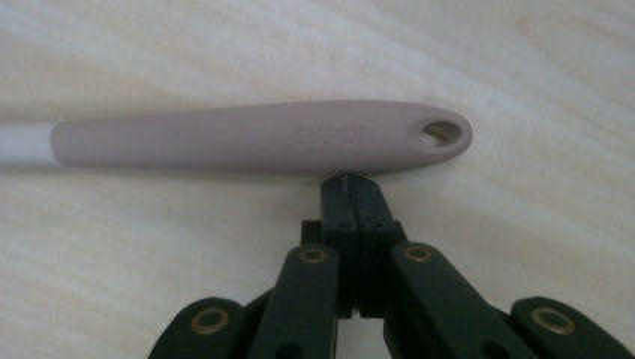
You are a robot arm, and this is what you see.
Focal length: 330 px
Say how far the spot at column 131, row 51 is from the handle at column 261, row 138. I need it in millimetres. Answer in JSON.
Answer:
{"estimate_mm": 74}
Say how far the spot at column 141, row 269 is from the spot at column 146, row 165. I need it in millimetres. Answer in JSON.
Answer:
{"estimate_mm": 48}
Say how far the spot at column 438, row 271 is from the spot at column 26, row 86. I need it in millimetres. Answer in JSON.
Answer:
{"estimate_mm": 157}
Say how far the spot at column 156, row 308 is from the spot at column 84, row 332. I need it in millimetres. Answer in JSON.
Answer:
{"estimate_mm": 37}
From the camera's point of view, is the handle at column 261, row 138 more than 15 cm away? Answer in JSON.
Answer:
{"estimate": false}
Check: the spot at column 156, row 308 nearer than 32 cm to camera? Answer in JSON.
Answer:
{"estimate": true}
